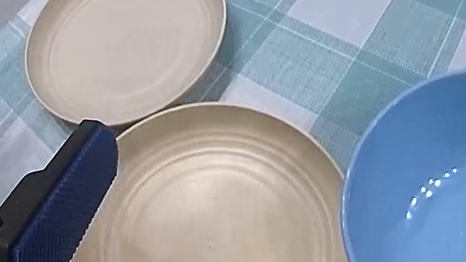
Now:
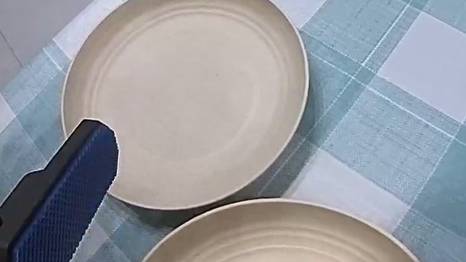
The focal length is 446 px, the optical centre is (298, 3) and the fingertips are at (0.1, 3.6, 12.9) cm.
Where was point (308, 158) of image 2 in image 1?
[229, 83]
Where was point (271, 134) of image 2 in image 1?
[196, 66]
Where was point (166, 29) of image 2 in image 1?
out of view
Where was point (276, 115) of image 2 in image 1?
[200, 52]
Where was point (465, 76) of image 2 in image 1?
[364, 12]
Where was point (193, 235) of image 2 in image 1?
[130, 146]
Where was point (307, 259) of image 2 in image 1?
[228, 159]
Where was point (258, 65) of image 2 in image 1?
[185, 14]
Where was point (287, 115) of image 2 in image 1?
[208, 50]
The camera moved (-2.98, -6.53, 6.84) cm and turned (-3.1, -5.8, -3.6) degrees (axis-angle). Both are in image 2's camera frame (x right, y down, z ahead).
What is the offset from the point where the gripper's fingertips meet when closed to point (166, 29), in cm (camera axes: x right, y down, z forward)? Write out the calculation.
Same point in image 1: out of view, so can't triangulate
Estimated depth ≈ 37.0 cm
Right of the camera ≈ -11.3 cm
Down from the camera ≈ 2.2 cm
Offset = (right, down, depth) − fingertips = (-11.3, 2.2, 37.0) − (0.1, 3.6, 12.9) = (-11.4, -1.4, 24.1) cm
Would closing now pinch that exact spot? no
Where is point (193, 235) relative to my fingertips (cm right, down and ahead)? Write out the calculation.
Same point in image 1: (130, 146)
Lens distortion: too large to triangulate
Estimated depth ≈ 24.5 cm
Right of the camera ≈ -6.5 cm
Down from the camera ≈ 14.4 cm
Offset = (right, down, depth) − fingertips = (-6.5, 14.4, 24.5) − (0.1, 3.6, 12.9) = (-6.6, 10.8, 11.6) cm
Would closing now pinch that exact spot? no
